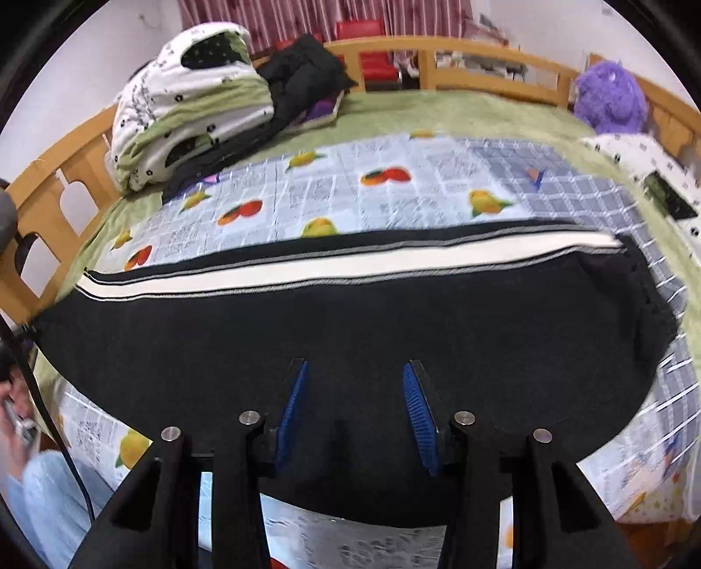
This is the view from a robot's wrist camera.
What's the camera depth reading for the surface at (532,393)? I need it in inches.
6.8
What is the distance between the surface at (532,393) and the surface at (310,75), measured point to point? I need it in inches.
32.6
What depth would a depth sensor at the camera report for the surface at (278,254)? I need it in inches.
11.8
Let me know the depth of the surface at (193,204). I need it in inches.
18.3
